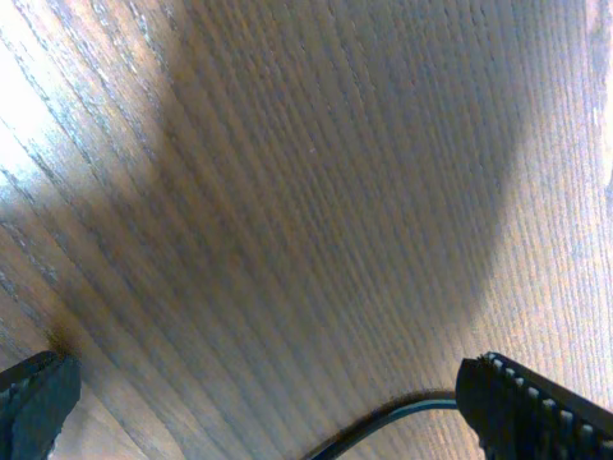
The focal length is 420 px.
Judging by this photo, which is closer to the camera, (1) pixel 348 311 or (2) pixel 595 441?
(2) pixel 595 441

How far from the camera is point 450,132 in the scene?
0.415 feet

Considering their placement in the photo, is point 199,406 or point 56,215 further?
point 199,406

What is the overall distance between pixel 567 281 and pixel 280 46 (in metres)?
0.16

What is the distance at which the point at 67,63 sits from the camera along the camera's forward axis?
7.6cm

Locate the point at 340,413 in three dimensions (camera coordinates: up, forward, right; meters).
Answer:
(-0.063, 0.143, 0.011)

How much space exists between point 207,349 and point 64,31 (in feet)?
0.27

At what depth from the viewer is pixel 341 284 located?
12.5cm

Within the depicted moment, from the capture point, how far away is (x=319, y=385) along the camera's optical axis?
5.28 inches

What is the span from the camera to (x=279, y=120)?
0.329ft

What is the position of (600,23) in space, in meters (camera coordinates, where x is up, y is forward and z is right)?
(0.066, 0.141, 0.094)

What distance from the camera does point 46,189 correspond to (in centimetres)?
8.1

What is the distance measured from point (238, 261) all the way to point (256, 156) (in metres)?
0.03

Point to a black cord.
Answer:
(393, 412)

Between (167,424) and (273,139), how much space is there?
83 mm

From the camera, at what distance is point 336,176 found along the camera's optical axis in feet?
0.37

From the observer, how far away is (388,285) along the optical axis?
134mm
